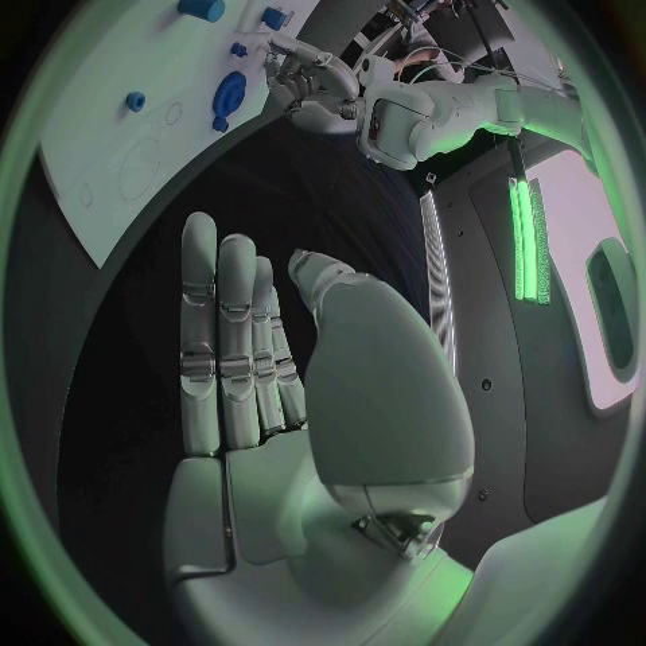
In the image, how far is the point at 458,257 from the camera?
1.458 metres

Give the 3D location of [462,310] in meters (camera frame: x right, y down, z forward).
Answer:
(1.236, -0.083, 1.267)

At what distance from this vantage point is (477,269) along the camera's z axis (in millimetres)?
1235

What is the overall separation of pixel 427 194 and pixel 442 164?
446 millimetres

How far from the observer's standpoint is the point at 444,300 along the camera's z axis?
4.592ft

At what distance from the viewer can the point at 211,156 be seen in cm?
26.2

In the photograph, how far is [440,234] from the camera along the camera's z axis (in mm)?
1763

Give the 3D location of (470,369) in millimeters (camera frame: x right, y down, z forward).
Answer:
(1132, 281, 1052)

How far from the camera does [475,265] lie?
1256 mm

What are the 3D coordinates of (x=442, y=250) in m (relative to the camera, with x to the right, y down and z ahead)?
(1.385, -0.637, 1.692)

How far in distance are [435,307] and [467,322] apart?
300 mm

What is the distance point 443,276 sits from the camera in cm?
153.0

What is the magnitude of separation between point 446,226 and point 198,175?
2.376 meters

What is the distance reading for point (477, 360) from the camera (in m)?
1.029

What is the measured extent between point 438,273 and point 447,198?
1.108 metres

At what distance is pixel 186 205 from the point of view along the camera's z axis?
249mm

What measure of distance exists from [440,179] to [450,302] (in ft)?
5.747

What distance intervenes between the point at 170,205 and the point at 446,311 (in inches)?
70.26
